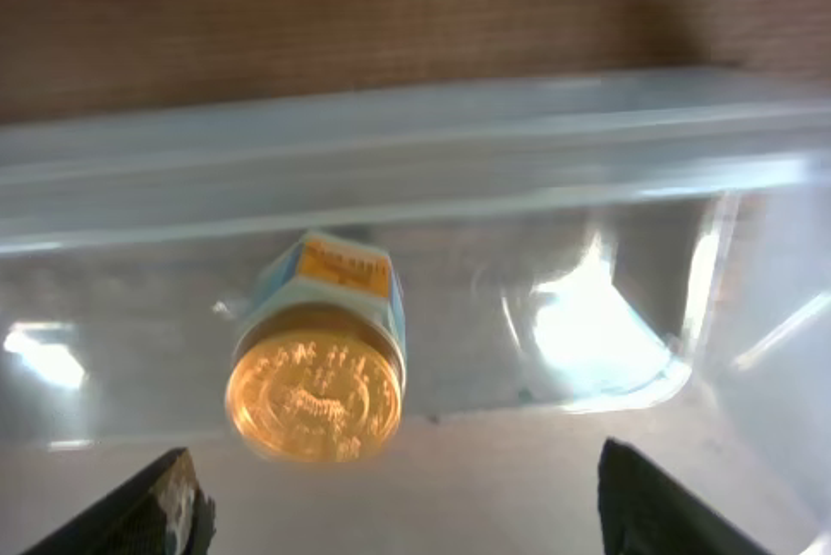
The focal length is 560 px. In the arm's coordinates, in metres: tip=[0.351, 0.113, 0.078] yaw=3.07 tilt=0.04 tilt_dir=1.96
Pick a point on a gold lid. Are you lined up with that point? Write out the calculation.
Gold lid: at (315, 397)
Where the gripper would land: (374, 375)
Gap right in the image ≈ -0.014 m
Gap up in the image ≈ -0.006 m
Image right, in the arm's axes = (cos(yaw), sin(yaw)) = (cos(3.07), sin(3.07)) = (-0.997, 0.072)
Image up, in the arm's axes = (-sin(yaw), cos(yaw)) = (-0.072, -0.997)
Move = gap right × image right + gap up × image up = -0.014 × (-0.997, 0.072) + (-0.006) × (-0.072, -0.997) = (0.014, 0.005) m
Target = tip + move = (0.351, 0.113) + (0.014, 0.005) = (0.365, 0.118) m
Distance to move = √(0.014² + 0.005²) = 0.015 m
Lined up (within 0.02 m)? 0.015 < 0.02, so yes
